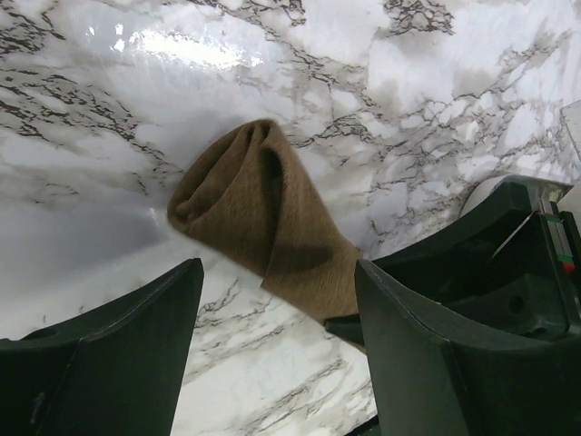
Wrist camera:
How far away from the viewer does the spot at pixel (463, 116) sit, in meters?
0.274 m.
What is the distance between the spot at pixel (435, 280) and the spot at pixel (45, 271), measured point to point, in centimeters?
19.9 cm.
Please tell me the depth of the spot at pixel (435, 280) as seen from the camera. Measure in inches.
8.5 in.
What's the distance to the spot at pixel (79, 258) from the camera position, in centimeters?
14.1 cm.
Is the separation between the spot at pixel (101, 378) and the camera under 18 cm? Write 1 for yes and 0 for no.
1
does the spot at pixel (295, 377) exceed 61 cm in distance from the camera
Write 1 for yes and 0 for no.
0
